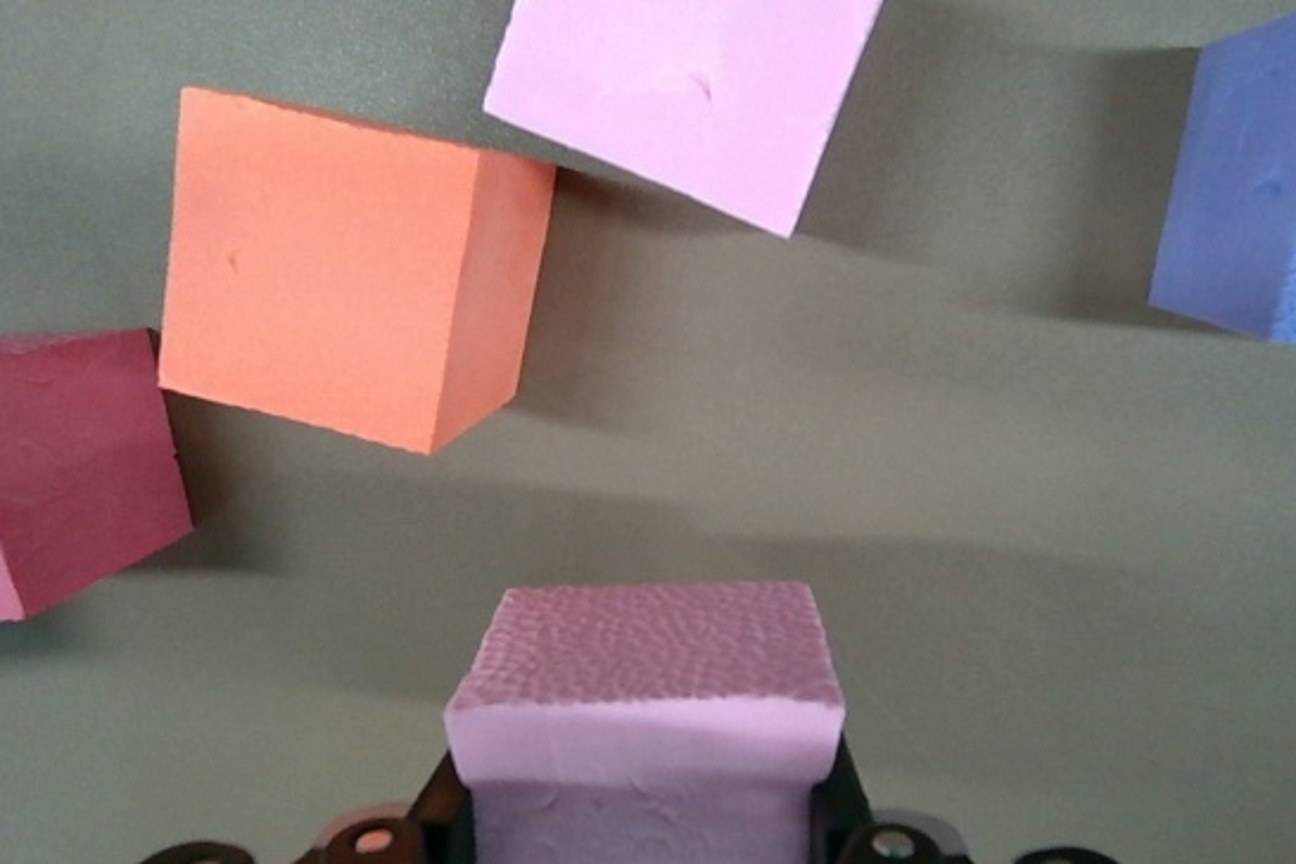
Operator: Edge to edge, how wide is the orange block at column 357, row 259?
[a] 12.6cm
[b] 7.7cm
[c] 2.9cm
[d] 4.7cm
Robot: b
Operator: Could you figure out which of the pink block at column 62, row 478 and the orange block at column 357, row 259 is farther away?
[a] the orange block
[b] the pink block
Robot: b
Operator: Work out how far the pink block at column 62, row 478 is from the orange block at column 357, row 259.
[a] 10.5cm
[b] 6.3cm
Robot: a
